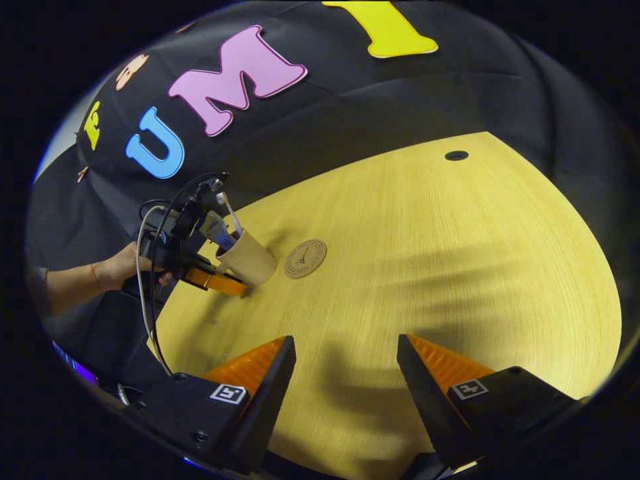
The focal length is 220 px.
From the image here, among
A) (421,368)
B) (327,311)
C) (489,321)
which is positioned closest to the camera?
(421,368)

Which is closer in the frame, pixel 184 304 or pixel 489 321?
pixel 489 321

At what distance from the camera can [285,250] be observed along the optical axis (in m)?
0.44

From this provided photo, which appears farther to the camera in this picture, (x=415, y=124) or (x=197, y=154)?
(x=197, y=154)

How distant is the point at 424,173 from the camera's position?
0.38 m

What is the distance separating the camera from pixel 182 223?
0.28 m

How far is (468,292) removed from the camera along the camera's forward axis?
0.18 meters

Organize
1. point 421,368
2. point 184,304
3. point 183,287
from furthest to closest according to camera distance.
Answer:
point 183,287 → point 184,304 → point 421,368

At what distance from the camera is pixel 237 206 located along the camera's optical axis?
2.756 ft

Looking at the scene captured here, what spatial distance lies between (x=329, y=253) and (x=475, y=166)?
344mm

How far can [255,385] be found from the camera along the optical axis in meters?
0.08

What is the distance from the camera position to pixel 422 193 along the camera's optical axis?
34.1 centimetres

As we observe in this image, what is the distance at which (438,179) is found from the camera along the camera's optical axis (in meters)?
0.34

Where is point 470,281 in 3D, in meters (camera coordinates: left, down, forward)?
(-0.161, 0.049, 0.186)

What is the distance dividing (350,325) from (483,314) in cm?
15.0

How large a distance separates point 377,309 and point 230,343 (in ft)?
0.88

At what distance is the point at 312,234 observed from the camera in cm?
42.9

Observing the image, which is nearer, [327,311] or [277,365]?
[277,365]

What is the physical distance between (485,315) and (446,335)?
4.5cm

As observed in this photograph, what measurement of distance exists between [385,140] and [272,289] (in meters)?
0.50

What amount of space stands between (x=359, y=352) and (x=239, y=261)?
264 mm

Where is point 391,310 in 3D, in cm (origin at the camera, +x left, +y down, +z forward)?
(-7.8, 8.9, 21.8)

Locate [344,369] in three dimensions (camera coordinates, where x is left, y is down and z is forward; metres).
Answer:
(-0.023, 0.157, 0.190)
